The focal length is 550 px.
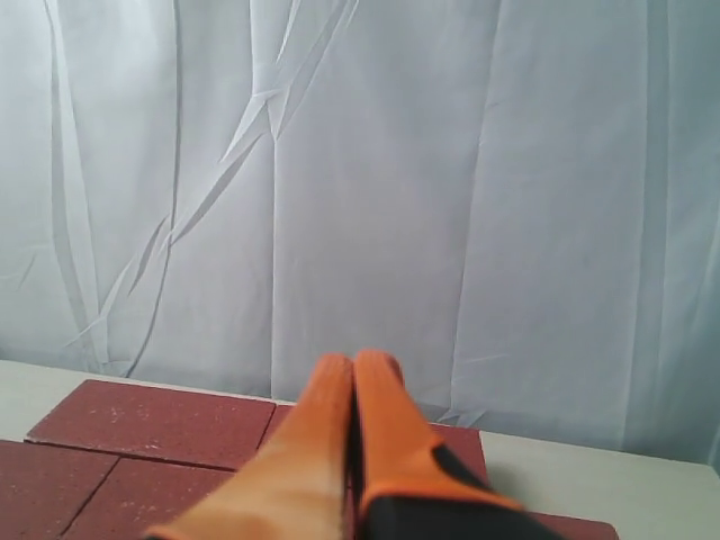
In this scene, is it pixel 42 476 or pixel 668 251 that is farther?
pixel 668 251

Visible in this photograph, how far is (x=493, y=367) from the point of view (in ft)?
2.324

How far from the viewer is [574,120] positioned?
2.000ft

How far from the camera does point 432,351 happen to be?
28.21 inches

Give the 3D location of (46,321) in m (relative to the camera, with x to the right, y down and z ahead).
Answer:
(-0.448, 0.109, 0.804)

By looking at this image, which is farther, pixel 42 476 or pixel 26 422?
pixel 26 422

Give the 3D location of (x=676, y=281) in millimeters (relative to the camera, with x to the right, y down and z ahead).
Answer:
(364, 42, 641)

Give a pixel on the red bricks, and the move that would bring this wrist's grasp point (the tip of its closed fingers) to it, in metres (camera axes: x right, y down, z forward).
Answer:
[152, 422], offset (-0.223, 0.160, 0.485)

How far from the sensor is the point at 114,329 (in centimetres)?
78.9

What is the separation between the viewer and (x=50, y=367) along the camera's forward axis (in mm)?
821

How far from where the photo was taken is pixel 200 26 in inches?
25.50

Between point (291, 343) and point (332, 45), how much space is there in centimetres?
38.2

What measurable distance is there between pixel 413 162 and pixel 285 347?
0.994 feet

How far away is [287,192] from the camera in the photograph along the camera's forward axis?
68.7cm

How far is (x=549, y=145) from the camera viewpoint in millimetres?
621

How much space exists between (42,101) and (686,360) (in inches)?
33.58
